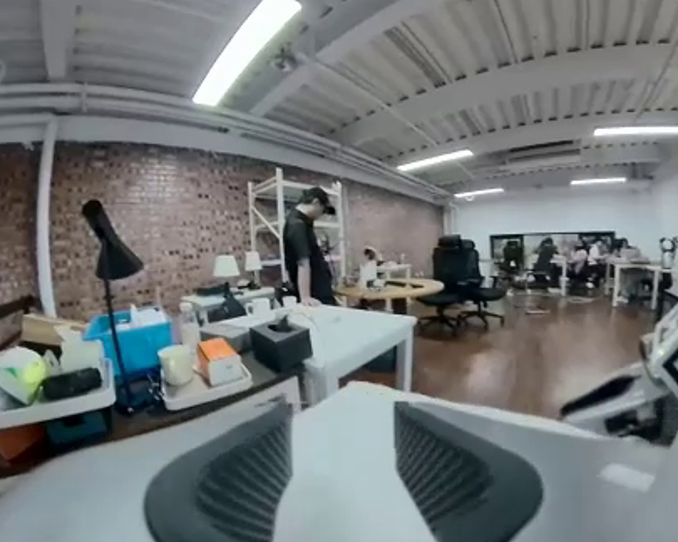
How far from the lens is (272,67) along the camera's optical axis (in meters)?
2.042

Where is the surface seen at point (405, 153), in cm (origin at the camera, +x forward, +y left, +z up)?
(466.2, -130.5, 231.5)

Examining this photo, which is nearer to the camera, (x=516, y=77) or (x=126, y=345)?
(x=126, y=345)

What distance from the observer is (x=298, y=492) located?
0.921 ft

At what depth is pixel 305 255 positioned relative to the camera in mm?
1572

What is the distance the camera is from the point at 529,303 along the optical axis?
3.779 metres

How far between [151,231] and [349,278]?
2.014 metres

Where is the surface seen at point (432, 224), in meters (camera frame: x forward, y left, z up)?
(6.627, -2.536, 1.261)

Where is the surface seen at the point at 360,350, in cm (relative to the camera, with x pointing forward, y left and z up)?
(83.3, -7.5, -27.0)

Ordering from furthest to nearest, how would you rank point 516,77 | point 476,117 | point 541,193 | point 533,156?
point 541,193 > point 533,156 > point 476,117 > point 516,77

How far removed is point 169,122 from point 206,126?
1.392ft

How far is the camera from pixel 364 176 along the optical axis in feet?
14.802

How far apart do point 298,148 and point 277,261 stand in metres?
1.789

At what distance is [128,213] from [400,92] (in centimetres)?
331.6

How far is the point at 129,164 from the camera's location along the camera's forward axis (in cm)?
197.7

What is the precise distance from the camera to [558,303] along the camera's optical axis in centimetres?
355.9

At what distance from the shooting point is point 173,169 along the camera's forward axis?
90.69 inches

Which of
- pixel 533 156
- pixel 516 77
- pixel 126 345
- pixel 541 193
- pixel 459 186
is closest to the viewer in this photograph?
pixel 126 345

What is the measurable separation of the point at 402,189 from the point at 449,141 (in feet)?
5.005

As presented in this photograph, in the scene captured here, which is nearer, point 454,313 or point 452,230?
point 454,313

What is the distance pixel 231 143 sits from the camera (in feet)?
9.010

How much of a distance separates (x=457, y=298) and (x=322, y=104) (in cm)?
293.5

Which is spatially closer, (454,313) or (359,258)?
(454,313)
